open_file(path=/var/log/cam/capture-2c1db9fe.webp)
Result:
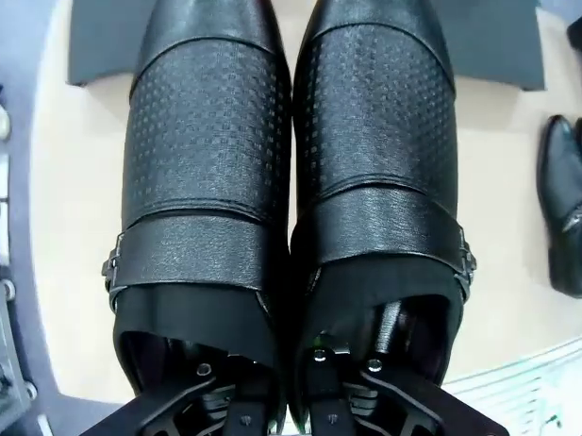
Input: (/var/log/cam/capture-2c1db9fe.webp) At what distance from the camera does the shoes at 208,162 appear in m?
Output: 0.123 m.
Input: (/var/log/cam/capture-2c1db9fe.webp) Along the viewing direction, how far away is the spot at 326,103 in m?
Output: 0.138 m.
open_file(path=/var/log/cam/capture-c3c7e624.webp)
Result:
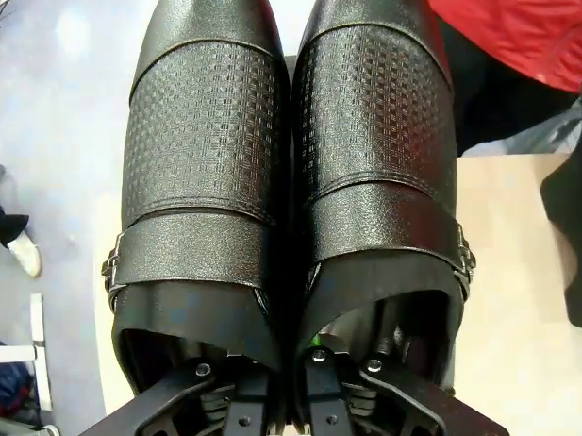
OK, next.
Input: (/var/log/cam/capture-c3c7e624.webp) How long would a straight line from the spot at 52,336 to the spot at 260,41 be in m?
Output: 1.536 m.
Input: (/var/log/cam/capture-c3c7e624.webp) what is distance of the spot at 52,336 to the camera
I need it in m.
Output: 1.146 m.
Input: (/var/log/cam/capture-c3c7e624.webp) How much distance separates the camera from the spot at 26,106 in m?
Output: 1.472 m.
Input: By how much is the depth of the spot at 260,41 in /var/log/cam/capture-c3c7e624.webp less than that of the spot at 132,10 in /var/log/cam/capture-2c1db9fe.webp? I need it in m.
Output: 0.153 m.
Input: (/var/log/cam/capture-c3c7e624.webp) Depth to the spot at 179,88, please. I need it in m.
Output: 0.129 m.
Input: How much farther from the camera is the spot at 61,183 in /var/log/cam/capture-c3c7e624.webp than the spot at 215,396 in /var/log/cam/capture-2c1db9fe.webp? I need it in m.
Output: 1.223 m.
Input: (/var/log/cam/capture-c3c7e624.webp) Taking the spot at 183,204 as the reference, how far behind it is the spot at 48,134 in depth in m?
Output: 1.291 m.
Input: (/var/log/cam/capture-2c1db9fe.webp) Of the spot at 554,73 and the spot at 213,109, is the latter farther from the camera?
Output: No.
